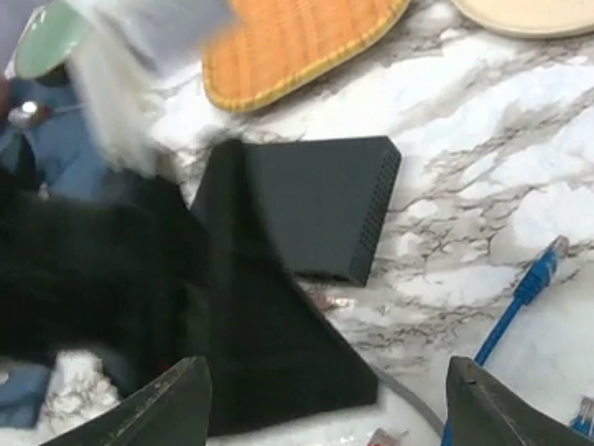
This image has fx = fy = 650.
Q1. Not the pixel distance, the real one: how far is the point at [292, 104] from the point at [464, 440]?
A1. 17 inches

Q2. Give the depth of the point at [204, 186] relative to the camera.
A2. 9 inches

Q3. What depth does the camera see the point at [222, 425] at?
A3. 9 inches

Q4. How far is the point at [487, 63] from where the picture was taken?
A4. 18 inches

